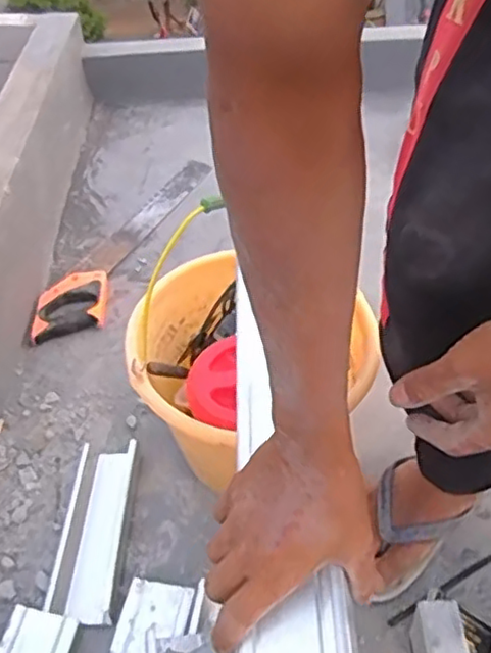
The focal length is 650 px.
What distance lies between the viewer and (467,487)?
2.639ft

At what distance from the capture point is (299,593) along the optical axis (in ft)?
1.602

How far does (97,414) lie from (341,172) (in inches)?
28.22

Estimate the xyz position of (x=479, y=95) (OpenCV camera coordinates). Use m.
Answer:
(0.158, -0.157, 0.428)

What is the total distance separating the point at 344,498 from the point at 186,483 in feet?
1.604

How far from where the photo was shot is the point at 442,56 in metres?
0.449

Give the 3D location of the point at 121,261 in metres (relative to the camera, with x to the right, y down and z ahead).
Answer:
(-0.233, -0.126, 1.219)

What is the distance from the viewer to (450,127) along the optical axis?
1.440 ft

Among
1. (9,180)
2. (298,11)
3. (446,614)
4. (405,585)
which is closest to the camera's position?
(298,11)

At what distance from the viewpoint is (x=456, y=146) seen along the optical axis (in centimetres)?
43.8

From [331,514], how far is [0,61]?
5.871 feet

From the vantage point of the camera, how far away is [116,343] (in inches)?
42.88

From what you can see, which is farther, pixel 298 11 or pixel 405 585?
pixel 405 585

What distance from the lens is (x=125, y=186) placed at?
4.578 ft

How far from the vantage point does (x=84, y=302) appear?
44.95 inches

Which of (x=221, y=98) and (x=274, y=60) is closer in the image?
(x=274, y=60)

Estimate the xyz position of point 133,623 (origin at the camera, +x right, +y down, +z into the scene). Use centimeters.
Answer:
(-12.5, 32.2, 76.7)

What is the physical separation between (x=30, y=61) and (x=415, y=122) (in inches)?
46.96

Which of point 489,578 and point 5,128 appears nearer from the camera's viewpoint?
point 489,578

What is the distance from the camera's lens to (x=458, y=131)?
0.436 metres

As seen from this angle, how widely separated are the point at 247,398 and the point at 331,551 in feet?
0.520

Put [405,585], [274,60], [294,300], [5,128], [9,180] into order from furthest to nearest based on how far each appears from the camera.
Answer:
[5,128], [9,180], [405,585], [294,300], [274,60]

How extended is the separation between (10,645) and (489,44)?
0.746 m
